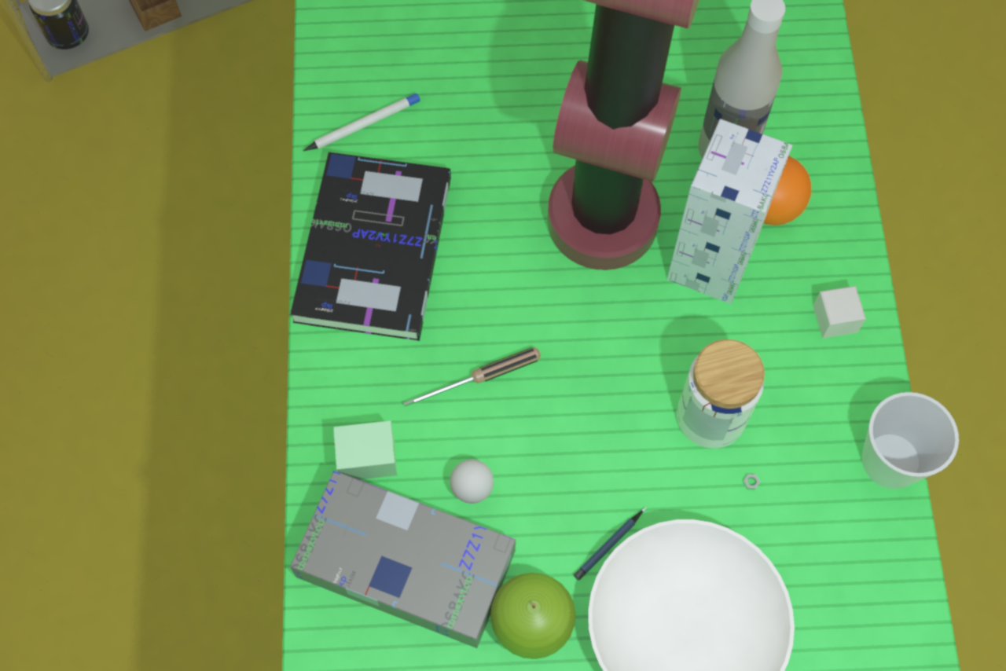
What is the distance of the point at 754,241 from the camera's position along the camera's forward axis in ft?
3.932

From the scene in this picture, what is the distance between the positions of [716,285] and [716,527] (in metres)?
0.246

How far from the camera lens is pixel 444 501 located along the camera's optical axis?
1.242 meters

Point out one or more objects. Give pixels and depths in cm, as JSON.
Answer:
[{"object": "ball", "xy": [471, 481], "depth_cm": 120.9}, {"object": "bottle", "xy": [747, 75], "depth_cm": 123.6}]

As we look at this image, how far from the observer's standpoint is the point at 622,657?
3.843ft

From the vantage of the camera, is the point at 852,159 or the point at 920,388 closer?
the point at 852,159

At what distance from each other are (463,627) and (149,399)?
102.5 cm

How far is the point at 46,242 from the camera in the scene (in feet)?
7.034

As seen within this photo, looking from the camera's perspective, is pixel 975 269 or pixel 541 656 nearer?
pixel 541 656

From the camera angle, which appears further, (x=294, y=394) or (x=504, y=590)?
(x=294, y=394)

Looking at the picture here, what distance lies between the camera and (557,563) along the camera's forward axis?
4.000ft

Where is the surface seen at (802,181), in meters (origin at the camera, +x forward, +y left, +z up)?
(1.307, -0.288, 0.148)

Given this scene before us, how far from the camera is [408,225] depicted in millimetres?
1333

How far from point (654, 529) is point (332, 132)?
526 mm

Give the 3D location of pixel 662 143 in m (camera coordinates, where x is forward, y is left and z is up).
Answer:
(1.151, -0.135, 0.163)

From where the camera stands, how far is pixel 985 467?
1.997 meters

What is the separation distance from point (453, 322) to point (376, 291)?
3.14 inches

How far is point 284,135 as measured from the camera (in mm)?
2222
